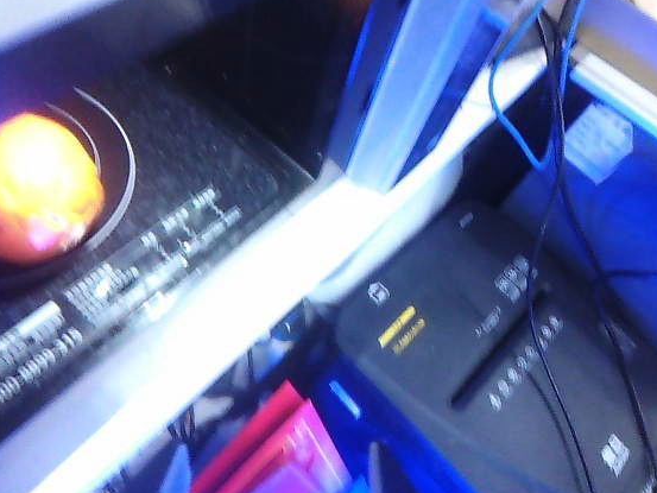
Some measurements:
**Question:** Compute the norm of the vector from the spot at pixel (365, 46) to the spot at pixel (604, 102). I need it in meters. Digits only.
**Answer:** 0.423

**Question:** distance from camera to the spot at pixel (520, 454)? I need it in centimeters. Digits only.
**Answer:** 62.1

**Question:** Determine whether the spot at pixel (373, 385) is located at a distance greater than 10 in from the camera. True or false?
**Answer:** True.

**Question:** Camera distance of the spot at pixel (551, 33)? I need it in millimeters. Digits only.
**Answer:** 587

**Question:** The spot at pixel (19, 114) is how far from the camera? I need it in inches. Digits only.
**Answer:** 5.3

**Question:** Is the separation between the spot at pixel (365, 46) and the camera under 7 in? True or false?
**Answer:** False.

